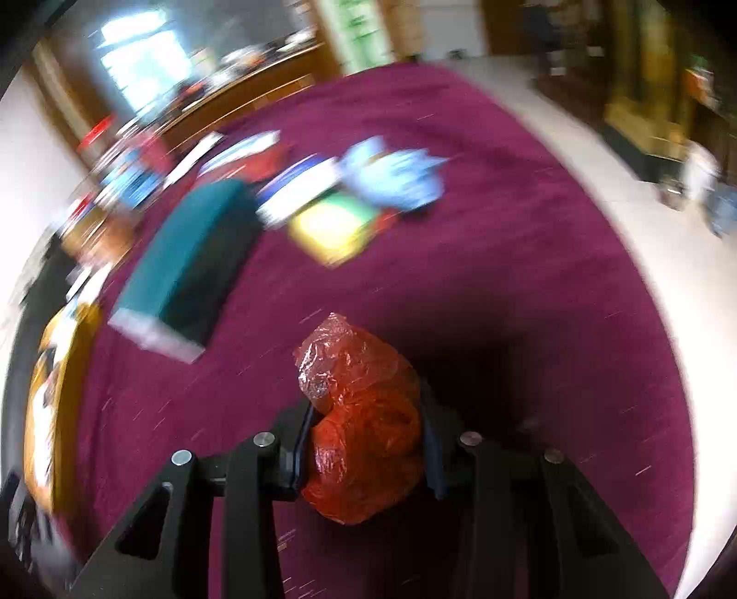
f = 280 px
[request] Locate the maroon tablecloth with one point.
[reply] (506,258)
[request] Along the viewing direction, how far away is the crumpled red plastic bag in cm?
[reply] 8 cm.
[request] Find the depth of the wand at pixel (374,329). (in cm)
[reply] Not found.
